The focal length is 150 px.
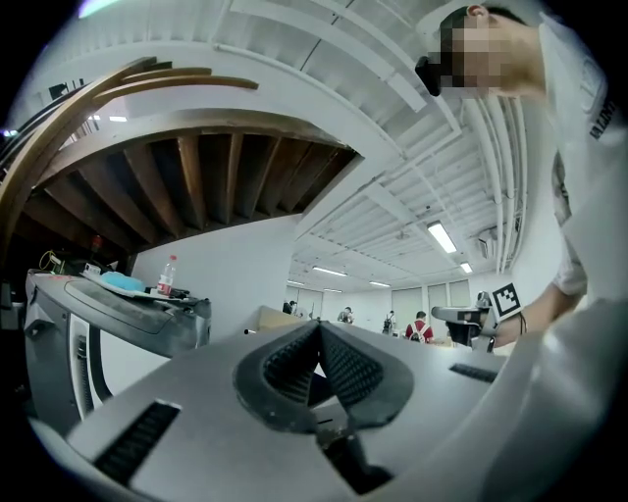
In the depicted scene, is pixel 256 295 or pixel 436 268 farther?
pixel 436 268

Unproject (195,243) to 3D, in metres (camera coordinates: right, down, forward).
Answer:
(-1.284, -0.067, 1.325)

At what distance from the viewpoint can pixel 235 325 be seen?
1416 mm

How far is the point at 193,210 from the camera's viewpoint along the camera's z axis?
3.273 ft

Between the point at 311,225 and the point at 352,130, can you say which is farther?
the point at 311,225

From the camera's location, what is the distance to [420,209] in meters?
1.857

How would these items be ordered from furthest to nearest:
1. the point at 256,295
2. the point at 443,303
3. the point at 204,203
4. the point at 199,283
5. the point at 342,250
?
1. the point at 443,303
2. the point at 342,250
3. the point at 256,295
4. the point at 199,283
5. the point at 204,203

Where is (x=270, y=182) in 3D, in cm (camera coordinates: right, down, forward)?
(-44.1, -64.8, 132.0)

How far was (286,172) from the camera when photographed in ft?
3.898

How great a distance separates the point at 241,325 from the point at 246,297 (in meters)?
0.320

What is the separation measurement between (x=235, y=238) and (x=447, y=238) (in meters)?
2.883

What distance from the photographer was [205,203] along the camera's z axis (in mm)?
1161

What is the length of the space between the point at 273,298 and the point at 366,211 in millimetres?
1775

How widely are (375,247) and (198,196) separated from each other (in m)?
3.170

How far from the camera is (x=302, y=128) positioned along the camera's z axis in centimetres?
78.6

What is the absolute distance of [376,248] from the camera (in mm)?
3181

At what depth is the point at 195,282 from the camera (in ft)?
4.141
